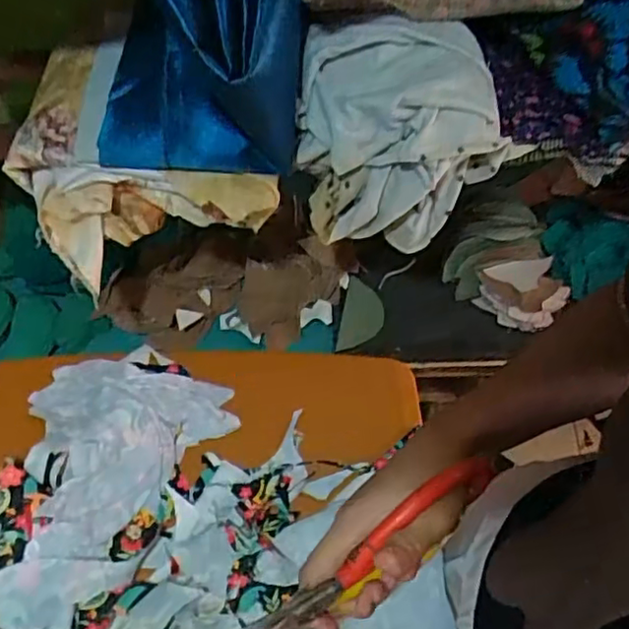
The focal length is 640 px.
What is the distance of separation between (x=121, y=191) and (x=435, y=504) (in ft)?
1.425

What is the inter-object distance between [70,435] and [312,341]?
0.313 metres

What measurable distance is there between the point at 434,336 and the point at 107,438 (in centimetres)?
39.4

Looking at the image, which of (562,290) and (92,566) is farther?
(562,290)

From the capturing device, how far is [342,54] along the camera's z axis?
22.41 inches

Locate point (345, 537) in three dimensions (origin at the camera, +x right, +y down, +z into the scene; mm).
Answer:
(17, 123, 349)

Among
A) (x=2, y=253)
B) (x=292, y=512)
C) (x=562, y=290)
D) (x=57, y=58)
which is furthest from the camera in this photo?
(x=2, y=253)

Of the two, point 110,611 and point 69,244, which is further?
point 69,244

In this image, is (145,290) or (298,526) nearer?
(298,526)

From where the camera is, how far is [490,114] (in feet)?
1.861

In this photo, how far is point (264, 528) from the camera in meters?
0.564

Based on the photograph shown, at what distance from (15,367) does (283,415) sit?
315 millimetres

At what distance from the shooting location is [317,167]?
616mm

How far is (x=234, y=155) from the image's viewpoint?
57.9 cm

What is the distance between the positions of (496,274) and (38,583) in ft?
1.974

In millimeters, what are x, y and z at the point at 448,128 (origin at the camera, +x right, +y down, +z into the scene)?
(116, -162, 556)

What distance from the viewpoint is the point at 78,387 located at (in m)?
0.663

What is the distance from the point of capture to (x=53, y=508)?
1.861 feet

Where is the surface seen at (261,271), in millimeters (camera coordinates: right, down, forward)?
(-69, -56, 830)

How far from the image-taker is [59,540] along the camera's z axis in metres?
0.554

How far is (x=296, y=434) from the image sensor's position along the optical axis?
0.619m

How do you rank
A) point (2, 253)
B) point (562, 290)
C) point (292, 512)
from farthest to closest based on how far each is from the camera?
point (2, 253) → point (562, 290) → point (292, 512)

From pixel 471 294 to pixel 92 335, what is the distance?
48.7cm
